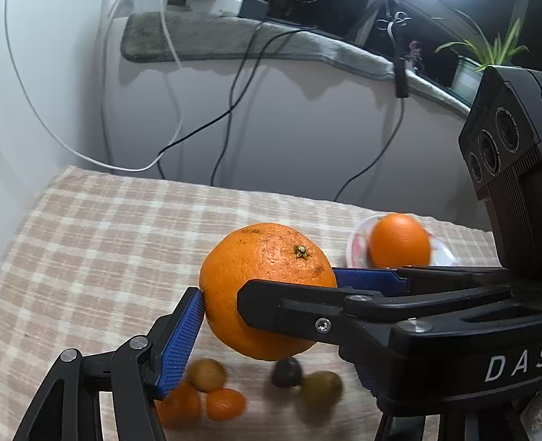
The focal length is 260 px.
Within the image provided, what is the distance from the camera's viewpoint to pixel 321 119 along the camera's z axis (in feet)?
1.356

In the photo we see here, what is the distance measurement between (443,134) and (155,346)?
57.5cm

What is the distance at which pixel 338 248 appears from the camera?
28.4 cm

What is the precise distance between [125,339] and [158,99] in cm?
36.8

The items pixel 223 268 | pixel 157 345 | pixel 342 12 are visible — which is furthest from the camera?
pixel 342 12

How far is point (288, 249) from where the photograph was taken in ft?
0.389

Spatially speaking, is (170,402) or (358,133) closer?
(170,402)

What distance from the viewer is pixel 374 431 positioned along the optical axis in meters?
0.143

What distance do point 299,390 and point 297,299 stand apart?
135mm

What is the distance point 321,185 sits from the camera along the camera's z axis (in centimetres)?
51.5

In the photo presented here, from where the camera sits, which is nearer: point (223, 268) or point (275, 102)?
point (223, 268)

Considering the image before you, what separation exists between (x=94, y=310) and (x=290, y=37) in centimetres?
41.1

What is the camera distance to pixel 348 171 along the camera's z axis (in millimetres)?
495

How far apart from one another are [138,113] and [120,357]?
0.432 metres

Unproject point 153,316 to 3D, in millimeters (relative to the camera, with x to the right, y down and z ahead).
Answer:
(-95, 77, 182)

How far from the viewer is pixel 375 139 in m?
0.442

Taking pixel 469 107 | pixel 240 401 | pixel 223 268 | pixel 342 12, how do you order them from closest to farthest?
pixel 223 268, pixel 240 401, pixel 342 12, pixel 469 107

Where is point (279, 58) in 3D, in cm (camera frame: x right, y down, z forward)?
(1.4, -24.5, 33.2)

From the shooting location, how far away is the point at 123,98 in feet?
1.160

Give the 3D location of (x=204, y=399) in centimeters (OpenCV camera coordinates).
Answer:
(-4.5, 12.0, 13.8)

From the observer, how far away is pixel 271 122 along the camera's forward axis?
1.365 ft

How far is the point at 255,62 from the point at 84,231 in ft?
1.080

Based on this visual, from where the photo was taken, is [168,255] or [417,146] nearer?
[168,255]
